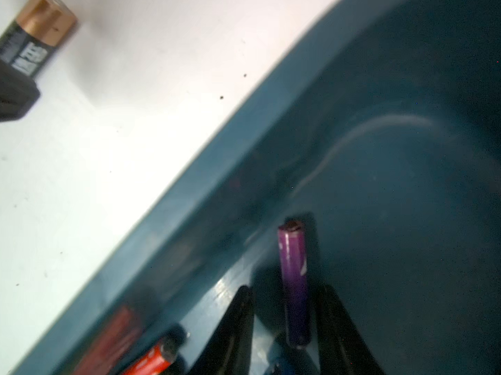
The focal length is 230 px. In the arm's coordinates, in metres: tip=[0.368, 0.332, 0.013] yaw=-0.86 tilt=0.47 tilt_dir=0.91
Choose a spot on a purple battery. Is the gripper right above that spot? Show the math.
Purple battery: pixel (293, 275)
Spot straight below the gripper: (281, 299)
Error right in the image ≈ 0.005 m
Error up in the image ≈ 0.012 m
Image right, in the arm's axes = (cos(yaw), sin(yaw)) = (cos(-0.86), sin(-0.86)) = (0.652, -0.758)
Image up, in the arm's axes = (-sin(yaw), cos(yaw)) = (0.758, 0.652)
Move = error right · image right + error up · image up = 0.005 · (0.652, -0.758) + 0.012 · (0.758, 0.652) = (0.012, 0.004) m
New position = tip + move = (0.368, 0.332) + (0.012, 0.004) = (0.380, 0.336) m
Distance to move = √(0.012² + 0.004²) = 0.013 m
Lined up (within 0.02 m)? 0.013 < 0.02, so yes
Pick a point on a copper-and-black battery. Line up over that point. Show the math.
Copper-and-black battery: pixel (36, 36)
Spot straight below the gripper: (281, 299)
Error right in the image ≈ -0.099 m
Error up in the image ≈ 0.098 m
Image right, in the arm's axes = (cos(yaw), sin(yaw)) = (cos(-0.86), sin(-0.86)) = (0.652, -0.758)
Image up, in the arm's axes = (-sin(yaw), cos(yaw)) = (0.758, 0.652)
Move = error right · image right + error up · image up = -0.099 · (0.652, -0.758) + 0.098 · (0.758, 0.652) = (0.010, 0.139) m
New position = tip + move = (0.368, 0.332) + (0.010, 0.139) = (0.378, 0.471) m
Distance to move = √(0.010² + 0.139²) = 0.139 m
Lined up before moving (within 0.02 m)? 0.139 ≥ 0.02, so no
